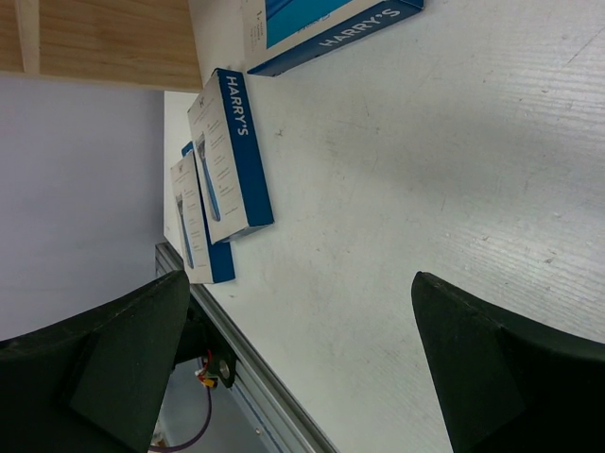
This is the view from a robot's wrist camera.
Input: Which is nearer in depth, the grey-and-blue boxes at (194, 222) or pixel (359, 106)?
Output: Pixel (359, 106)
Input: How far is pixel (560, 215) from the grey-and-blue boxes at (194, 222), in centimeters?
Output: 44.7 centimetres
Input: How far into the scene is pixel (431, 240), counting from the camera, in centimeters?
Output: 26.2 centimetres
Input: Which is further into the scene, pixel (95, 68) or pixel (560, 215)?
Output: Pixel (95, 68)
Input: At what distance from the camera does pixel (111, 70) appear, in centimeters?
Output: 47.5 centimetres
